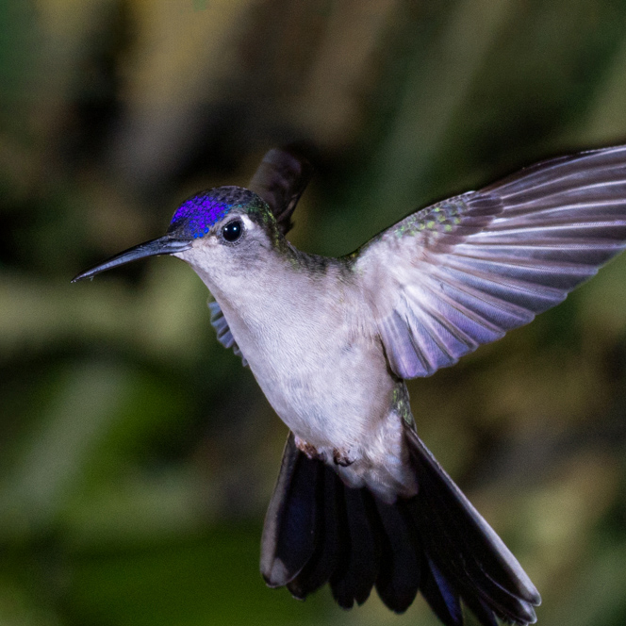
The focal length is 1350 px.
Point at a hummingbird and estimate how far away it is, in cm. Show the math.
Location: (394, 340)
Edges: (267, 581), (583, 152)
Apparent size = sqrt((583 - 267)^2 + (581 - 152)^2) = 533 px
Real size ≈ 11.2 cm
Distance = focal length * real size / apparent size = 1350 * 11.2 / 533 = 28.4 cm
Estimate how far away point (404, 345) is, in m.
0.289
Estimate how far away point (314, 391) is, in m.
0.280
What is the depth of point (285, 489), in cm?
31.8
